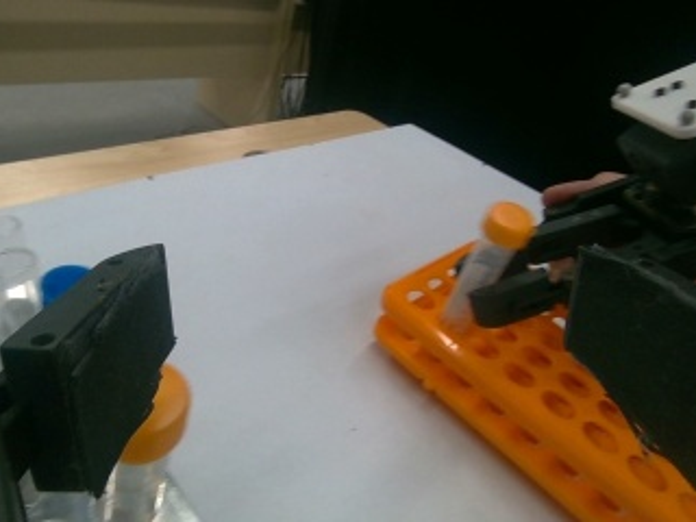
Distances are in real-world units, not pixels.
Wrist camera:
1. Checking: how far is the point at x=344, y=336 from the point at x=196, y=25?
1.56 metres
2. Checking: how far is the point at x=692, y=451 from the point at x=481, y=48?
1.33 metres
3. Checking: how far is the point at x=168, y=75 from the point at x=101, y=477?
1.75 metres
